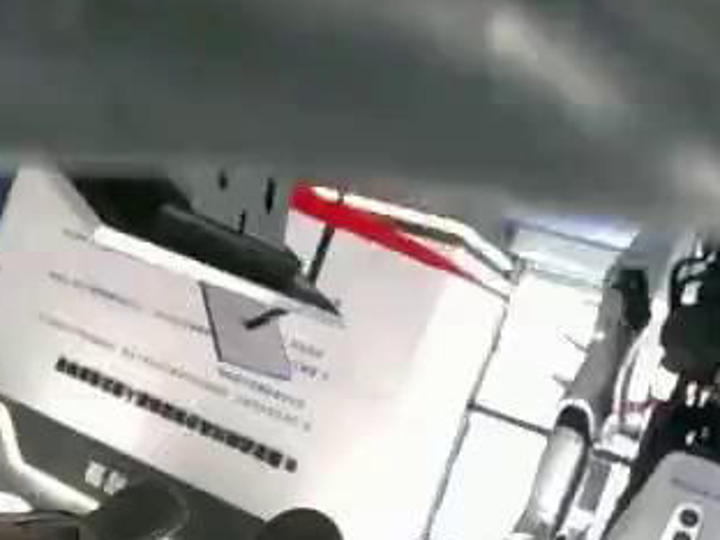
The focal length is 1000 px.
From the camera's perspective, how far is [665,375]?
1958mm

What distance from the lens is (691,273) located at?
1.953 m

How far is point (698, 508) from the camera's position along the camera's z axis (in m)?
1.769

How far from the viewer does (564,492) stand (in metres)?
1.974

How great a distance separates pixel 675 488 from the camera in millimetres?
1799
